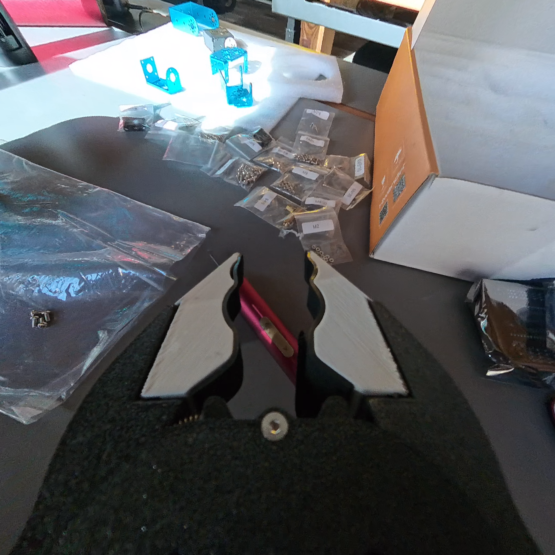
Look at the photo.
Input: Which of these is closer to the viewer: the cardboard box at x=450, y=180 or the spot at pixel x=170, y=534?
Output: the spot at pixel x=170, y=534
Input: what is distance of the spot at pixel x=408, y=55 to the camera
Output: 23.7 cm
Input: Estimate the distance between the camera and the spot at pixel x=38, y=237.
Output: 19.3 cm
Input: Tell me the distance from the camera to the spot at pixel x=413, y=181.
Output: 15.3 cm
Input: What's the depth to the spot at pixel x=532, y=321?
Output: 16.8 cm
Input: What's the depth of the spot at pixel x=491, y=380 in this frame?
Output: 16.4 cm
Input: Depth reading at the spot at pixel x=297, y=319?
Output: 17.6 cm
